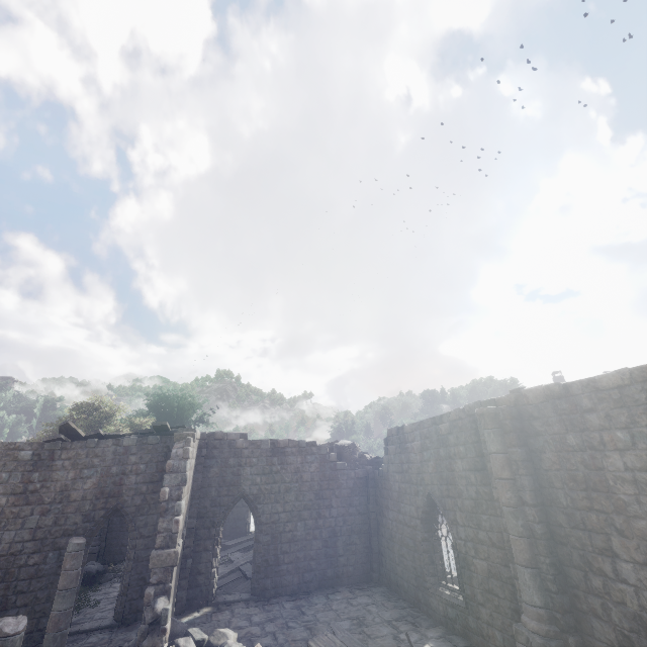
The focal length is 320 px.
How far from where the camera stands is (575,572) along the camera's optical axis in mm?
7504

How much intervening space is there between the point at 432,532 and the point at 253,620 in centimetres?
759

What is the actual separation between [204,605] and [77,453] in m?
8.44

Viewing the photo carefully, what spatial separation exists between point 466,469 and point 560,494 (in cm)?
321

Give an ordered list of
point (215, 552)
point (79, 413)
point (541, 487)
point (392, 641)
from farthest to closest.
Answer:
point (79, 413)
point (215, 552)
point (392, 641)
point (541, 487)

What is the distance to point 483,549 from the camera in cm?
1002

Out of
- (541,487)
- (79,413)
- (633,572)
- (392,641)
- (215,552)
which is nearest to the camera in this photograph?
(633,572)

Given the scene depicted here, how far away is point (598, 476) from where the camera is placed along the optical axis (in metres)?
7.22

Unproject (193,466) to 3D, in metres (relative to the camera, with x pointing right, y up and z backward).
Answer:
(-5.60, -6.17, -13.95)

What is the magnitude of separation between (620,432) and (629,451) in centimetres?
39

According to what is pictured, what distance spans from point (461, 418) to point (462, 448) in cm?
102

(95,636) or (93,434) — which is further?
(93,434)

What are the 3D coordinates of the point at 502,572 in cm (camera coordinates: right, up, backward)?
(517, -718, -932)

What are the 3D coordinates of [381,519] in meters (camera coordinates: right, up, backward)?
(2.87, -9.67, -15.98)

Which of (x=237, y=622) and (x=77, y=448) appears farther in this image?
(x=77, y=448)

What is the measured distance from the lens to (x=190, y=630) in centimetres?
991

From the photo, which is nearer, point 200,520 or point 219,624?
point 219,624

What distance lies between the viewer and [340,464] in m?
17.3

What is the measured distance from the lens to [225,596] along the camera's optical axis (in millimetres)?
14086

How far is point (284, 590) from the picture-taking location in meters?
14.5

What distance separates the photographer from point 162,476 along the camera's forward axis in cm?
1477

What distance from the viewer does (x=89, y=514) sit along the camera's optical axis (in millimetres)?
13523

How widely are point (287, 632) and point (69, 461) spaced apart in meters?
11.2
